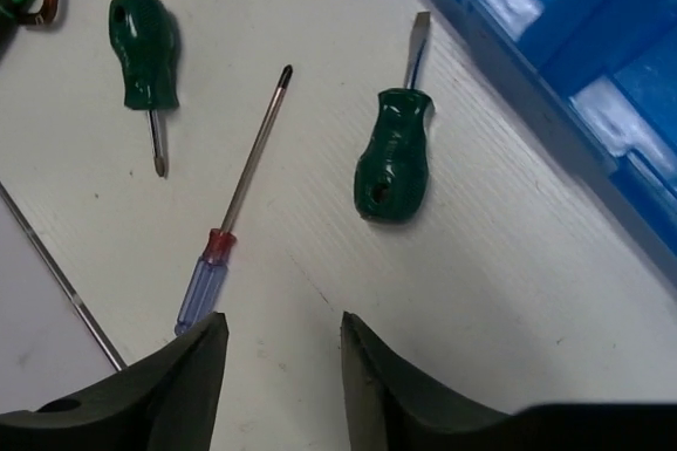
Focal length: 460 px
Q: Which side of the frame must the stubby green-handled screwdriver seen at (391, 172) be shifted toward so it is in line with the gripper?
A: Left.
Q: gripper close to the thin shaft seen at (269, 118): should it move right or left to back off?
A: Right.
